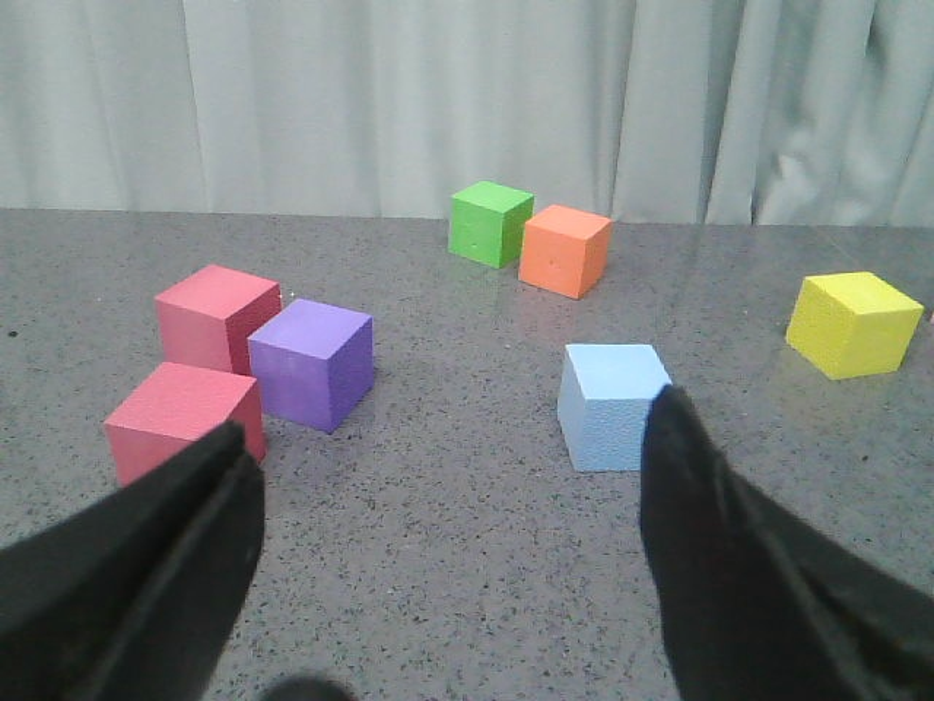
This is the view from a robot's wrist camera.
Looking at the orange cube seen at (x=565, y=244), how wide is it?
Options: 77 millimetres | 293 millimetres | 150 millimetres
77 millimetres
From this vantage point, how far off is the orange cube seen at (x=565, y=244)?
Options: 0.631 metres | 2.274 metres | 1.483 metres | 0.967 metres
0.631 metres
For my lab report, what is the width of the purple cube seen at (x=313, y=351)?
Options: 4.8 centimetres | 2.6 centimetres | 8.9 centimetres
8.9 centimetres
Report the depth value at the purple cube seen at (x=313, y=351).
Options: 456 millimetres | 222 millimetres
456 millimetres
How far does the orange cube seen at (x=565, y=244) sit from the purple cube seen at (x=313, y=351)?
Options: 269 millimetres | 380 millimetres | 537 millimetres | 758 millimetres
269 millimetres
